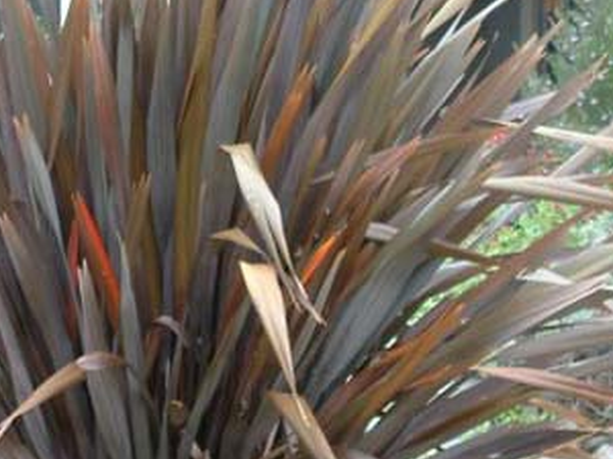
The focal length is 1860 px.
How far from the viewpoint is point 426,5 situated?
4090mm

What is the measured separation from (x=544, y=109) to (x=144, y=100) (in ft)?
2.92

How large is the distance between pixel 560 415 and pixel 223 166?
0.86m

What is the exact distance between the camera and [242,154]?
3448 mm

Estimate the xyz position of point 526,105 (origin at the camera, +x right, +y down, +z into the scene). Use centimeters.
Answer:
(54, -31, 463)

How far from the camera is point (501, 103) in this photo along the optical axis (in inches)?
163

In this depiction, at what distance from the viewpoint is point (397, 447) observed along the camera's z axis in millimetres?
3898

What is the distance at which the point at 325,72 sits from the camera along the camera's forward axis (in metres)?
4.15

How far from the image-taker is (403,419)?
3.86 m

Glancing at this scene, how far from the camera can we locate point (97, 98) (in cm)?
383

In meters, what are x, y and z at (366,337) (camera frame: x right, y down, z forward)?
(0.13, 0.23, 3.90)

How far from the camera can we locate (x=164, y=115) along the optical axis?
384 cm

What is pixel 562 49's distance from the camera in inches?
398

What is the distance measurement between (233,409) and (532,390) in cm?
63

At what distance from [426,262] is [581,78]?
546 mm

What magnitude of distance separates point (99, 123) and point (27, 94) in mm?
196

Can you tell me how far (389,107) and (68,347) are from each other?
2.77 feet

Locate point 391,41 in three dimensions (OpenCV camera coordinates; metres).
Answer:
(0.18, -0.39, 3.86)
